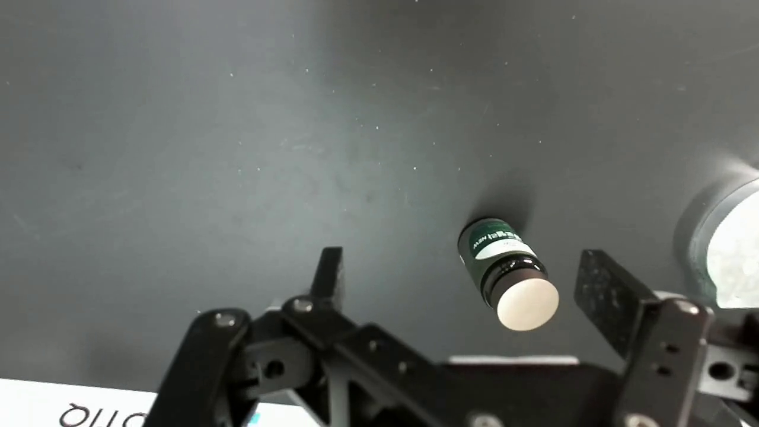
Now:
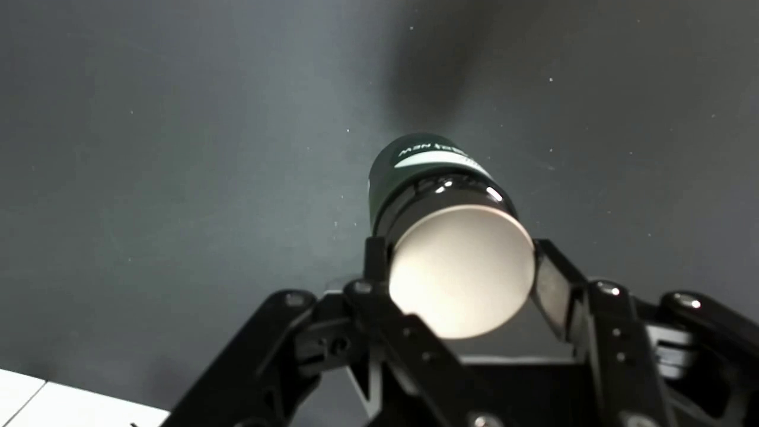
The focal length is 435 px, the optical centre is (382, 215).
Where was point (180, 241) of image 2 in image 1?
[85, 213]
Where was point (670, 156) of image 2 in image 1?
[543, 62]
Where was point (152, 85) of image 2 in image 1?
[19, 52]
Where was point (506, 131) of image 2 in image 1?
[384, 56]
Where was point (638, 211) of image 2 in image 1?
[524, 121]
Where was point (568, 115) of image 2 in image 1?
[439, 33]
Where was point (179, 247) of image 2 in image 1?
[86, 219]
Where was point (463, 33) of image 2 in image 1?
out of view
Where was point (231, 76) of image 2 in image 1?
[99, 33]
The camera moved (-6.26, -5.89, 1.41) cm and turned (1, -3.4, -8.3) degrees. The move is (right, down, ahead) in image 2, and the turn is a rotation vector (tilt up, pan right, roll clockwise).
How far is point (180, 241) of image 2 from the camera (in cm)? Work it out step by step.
Same point in image 1: (85, 213)
Lens distortion: small
With the camera's turn undone = (85, 213) rotated by (-1, 3.4, 8.3) degrees = (124, 181)
Disparity in y = 181 - 241 = -60 px
Pixels from centre = 181 - 215 = -34 px
Depth = (focal length × move down - pixels from centre × move ahead) / disparity = (435 × (-5.89) - (-34) × 1.41) / (-60) = (-2562.15 - (-47.94)) / (-60) = -2514.21 / (-60) = 41.9 cm
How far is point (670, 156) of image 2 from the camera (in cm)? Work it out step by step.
Same point in image 1: (543, 62)
Lens distortion: small
With the camera's turn undone = (543, 62) rotated by (-1, 3.4, 8.3) degrees = (592, 94)
Disparity in x = 592 - 670 = -78 px
Pixels from centre = 592 - 382 = 210 px
Depth = (focal length × move right - pixels from centre × move ahead) / disparity = (435 × (-6.26) - 210 × 1.41) / (-78) = (-2723.1 - 296.1) / (-78) = -3019.2 / (-78) = 38.7 cm
